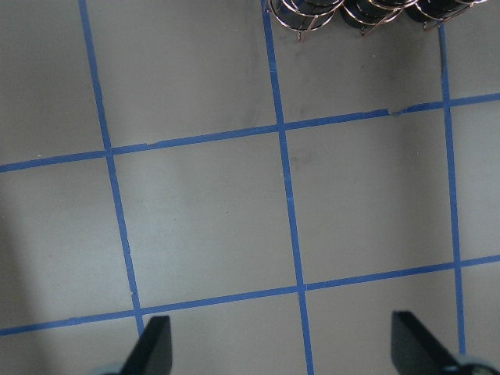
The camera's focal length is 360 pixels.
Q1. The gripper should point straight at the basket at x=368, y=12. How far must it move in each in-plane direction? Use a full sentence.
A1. Centering the claw on the basket at x=368, y=12 means moving it 5.0 inches to the right and 9.5 inches up.

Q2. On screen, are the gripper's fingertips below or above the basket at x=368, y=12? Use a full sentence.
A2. The gripper's fingertips appear below the basket at x=368, y=12 in the picture.

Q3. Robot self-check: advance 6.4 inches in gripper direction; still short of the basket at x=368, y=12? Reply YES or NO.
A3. YES

